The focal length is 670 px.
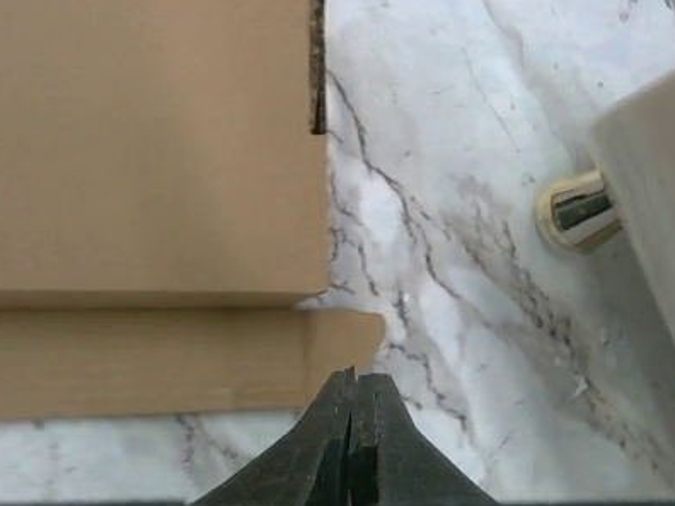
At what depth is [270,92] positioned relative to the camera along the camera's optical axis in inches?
6.80

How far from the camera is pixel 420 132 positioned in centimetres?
21.5

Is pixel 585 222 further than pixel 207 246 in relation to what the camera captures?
Yes

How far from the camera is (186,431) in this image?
0.190 metres

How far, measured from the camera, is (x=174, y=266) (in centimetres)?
16.3

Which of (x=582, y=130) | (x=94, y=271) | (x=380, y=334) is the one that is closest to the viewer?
(x=94, y=271)

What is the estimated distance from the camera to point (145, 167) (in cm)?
16.4

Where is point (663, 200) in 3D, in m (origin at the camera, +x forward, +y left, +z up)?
(0.128, -0.064, 0.010)

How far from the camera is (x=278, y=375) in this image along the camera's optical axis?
0.639 feet

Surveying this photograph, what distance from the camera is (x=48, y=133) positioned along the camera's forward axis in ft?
0.525

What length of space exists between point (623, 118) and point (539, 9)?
0.114 metres

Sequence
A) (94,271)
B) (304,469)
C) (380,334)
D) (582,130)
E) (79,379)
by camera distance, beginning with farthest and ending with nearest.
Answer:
(582,130) → (380,334) → (79,379) → (94,271) → (304,469)

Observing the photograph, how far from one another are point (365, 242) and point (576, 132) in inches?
3.36

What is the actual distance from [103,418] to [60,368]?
0.018m

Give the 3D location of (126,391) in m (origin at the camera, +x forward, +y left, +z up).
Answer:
(0.187, 0.058, -0.038)

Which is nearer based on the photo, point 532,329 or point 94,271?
point 94,271

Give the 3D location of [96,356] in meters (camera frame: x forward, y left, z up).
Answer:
(0.187, 0.066, -0.029)

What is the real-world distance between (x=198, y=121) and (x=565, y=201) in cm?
11.2

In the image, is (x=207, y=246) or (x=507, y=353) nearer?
(x=207, y=246)

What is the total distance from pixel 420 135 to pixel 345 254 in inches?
1.79

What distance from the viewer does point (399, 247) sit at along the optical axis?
0.210 m

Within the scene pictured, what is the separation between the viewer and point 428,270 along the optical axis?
0.211 meters
